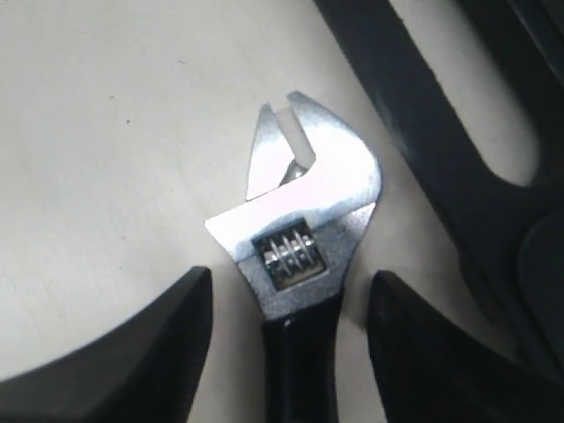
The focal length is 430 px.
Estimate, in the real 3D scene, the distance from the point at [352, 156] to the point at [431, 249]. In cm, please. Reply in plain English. Around 3.5 cm, point to point.
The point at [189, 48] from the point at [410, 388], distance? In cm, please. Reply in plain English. ~10.8 cm
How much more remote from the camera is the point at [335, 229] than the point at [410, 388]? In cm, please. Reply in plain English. Around 3.2 cm deeper.
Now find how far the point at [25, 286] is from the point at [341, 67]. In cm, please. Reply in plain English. It's about 11.3 cm.
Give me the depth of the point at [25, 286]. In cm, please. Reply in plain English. I'd estimate 12.7 cm.
